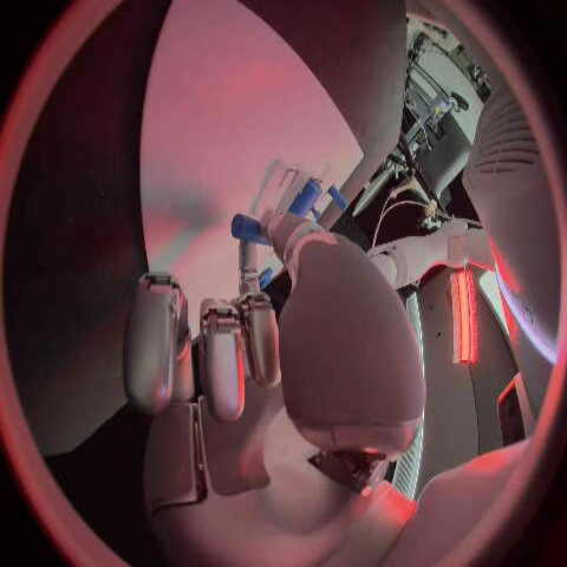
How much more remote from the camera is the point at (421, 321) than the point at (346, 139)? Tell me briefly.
187.5 centimetres more distance.

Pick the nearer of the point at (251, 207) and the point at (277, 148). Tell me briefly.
The point at (277, 148) is closer to the camera.

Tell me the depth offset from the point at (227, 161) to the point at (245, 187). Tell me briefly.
It's 3.3 centimetres deeper.

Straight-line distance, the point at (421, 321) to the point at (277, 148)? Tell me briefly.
Roughly 317.5 centimetres.

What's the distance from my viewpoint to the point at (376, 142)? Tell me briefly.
28.5 centimetres, roughly.

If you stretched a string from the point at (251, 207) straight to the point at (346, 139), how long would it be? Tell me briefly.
~16.8 centimetres

